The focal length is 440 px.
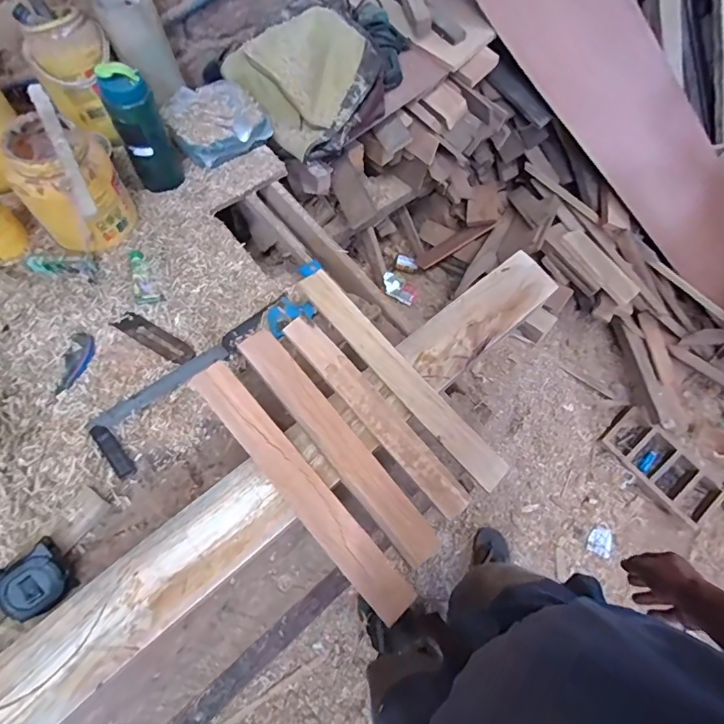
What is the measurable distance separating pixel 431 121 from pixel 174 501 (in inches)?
45.33

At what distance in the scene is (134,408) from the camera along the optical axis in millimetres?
744

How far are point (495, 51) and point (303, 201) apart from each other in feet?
2.247

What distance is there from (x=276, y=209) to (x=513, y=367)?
0.852 metres

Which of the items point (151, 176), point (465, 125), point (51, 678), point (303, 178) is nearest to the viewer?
point (51, 678)

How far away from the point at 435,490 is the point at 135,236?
2.453ft

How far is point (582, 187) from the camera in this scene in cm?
158.4

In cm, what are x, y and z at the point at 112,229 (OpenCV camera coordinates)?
(-47.3, -25.1, 83.7)

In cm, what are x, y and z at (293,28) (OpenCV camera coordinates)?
(-16.1, -79.0, 104.8)

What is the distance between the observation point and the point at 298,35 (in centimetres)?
104.8

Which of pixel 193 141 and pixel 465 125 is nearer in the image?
pixel 193 141

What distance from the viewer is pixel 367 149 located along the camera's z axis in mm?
1313

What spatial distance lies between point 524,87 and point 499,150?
0.262 m

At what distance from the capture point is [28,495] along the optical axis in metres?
0.678

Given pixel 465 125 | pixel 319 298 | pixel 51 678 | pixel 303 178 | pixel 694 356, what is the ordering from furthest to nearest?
pixel 694 356, pixel 465 125, pixel 303 178, pixel 319 298, pixel 51 678

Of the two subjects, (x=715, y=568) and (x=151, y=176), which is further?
(x=715, y=568)

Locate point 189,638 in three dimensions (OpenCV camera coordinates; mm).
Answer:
(-244, 391, 625)

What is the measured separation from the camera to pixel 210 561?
585 mm

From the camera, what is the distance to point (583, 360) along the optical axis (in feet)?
5.238

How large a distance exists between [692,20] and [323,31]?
137.5 centimetres

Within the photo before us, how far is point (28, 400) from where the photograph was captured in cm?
73.4

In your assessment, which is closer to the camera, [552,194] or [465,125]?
[465,125]

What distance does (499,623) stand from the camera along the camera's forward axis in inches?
21.12
